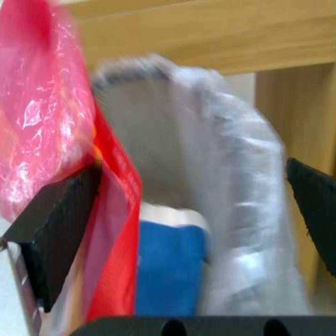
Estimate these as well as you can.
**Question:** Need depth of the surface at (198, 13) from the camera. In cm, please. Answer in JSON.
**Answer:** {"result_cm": 25.8}

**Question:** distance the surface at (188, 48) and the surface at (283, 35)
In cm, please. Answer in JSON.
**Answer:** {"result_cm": 11.2}

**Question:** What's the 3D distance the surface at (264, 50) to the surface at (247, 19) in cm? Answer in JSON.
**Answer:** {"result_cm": 3.4}

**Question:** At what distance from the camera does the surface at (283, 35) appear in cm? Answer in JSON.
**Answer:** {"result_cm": 25.9}

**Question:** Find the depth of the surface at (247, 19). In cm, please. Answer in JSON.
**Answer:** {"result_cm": 25.6}

